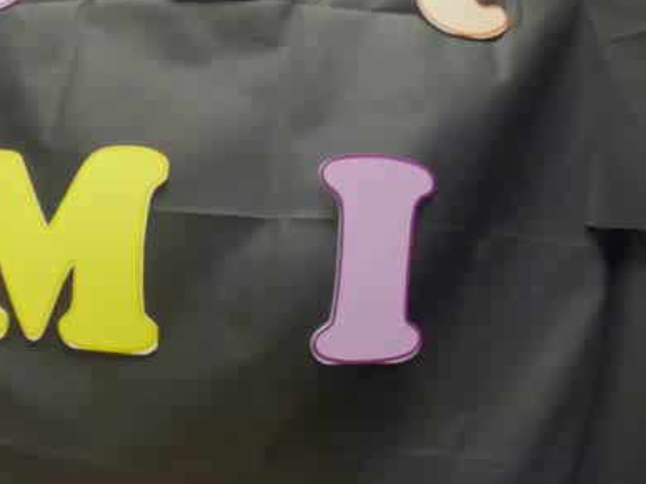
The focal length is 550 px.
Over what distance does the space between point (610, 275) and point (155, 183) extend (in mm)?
778

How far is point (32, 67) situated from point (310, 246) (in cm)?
53.9

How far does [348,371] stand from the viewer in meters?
0.765

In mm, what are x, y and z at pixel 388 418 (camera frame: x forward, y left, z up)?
(776, -103, -294)

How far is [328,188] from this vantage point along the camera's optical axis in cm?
77.0

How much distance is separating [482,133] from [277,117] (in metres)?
0.312

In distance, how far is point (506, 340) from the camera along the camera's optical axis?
829 mm

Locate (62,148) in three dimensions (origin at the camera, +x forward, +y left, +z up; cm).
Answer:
(72.8, 36.9, 17.1)

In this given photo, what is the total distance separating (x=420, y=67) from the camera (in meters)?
0.818

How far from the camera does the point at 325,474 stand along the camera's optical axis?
2.467 feet

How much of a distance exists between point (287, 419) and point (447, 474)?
0.289 meters

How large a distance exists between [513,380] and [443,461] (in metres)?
0.189

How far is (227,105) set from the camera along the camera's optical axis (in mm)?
763

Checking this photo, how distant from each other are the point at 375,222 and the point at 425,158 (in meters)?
0.136

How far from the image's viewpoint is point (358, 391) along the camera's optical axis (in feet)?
2.519

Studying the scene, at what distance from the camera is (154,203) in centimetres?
73.6

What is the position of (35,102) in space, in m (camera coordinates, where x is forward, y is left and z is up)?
(0.729, 0.420, 0.263)

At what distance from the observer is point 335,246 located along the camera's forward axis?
761mm
